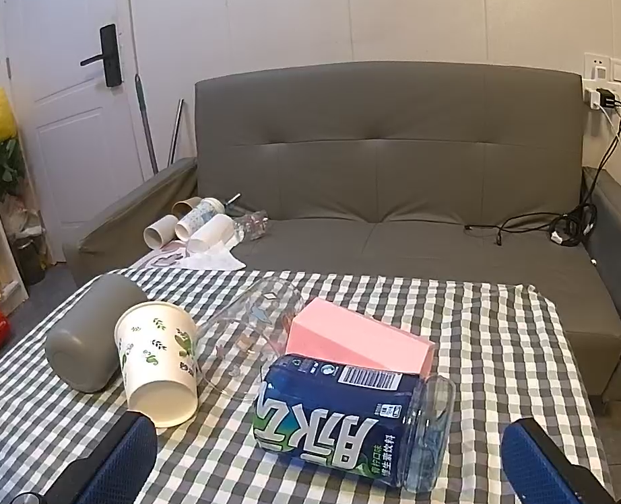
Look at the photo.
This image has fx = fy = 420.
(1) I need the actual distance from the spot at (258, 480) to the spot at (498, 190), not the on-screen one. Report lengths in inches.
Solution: Estimated: 39.7 inches.
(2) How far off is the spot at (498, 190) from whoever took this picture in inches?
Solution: Approximately 40.5 inches.
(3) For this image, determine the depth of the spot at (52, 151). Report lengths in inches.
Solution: The camera is 64.9 inches from the spot at (52, 151).
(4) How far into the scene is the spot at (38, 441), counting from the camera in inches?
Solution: 10.5 inches.
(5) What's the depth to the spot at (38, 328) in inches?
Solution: Depth: 16.9 inches.
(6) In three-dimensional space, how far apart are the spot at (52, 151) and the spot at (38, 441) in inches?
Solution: Approximately 71.4 inches.
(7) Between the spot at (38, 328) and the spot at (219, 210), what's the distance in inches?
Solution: Around 31.3 inches, point to point.
